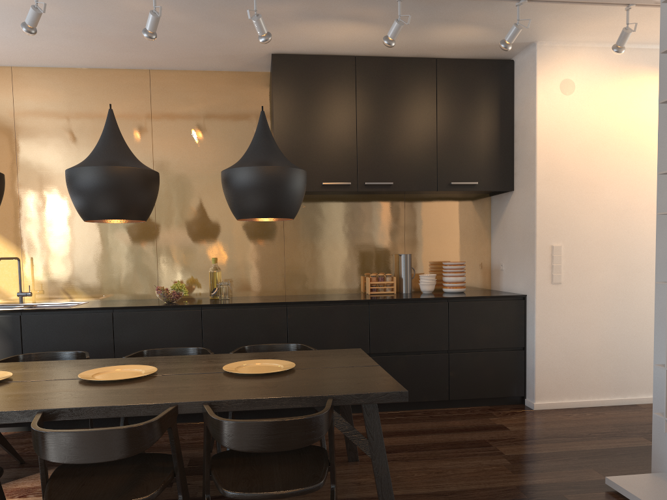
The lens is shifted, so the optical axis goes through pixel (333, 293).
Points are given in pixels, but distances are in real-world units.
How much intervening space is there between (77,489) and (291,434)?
0.83m

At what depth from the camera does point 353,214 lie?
16.6 ft

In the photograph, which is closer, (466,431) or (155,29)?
(155,29)

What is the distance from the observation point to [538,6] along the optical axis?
3.67m

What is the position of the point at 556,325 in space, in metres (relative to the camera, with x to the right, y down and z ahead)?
(1.73, 0.25, 4.46)

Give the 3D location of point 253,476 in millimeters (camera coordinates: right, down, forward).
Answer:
(-308, 702, 2209)

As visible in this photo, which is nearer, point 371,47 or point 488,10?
point 488,10

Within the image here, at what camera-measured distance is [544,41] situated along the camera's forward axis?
14.1ft

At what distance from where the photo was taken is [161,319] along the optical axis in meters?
4.21

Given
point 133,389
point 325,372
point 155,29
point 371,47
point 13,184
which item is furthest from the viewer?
point 13,184

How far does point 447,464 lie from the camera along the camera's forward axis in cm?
336

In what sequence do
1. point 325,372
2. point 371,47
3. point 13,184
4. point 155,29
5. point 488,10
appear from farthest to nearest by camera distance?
point 13,184 → point 371,47 → point 488,10 → point 155,29 → point 325,372

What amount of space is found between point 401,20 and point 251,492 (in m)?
2.80

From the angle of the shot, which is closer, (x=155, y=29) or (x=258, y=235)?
(x=155, y=29)

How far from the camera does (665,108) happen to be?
2.97m

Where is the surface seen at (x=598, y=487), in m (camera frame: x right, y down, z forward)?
(1.38, 1.01, 3.00)

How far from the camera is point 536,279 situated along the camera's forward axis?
4.42m

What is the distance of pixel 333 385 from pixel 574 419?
252cm

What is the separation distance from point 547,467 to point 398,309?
1.61 meters

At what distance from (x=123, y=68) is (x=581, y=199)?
12.5 feet

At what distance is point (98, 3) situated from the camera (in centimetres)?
351

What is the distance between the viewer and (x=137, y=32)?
3.98 m

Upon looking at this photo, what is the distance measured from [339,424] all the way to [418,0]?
2.67m
